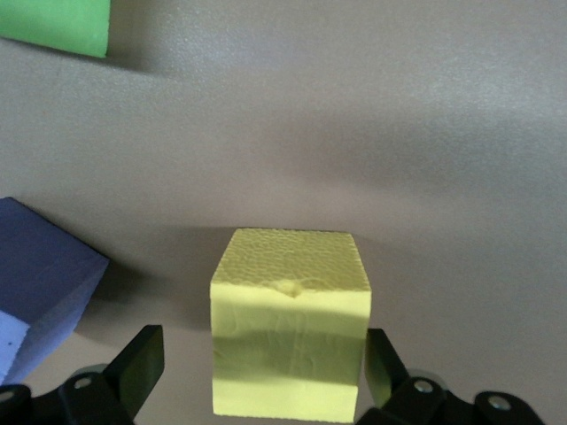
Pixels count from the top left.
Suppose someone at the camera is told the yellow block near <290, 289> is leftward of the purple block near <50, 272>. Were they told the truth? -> No
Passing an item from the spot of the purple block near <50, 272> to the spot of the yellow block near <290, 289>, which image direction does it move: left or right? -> Right
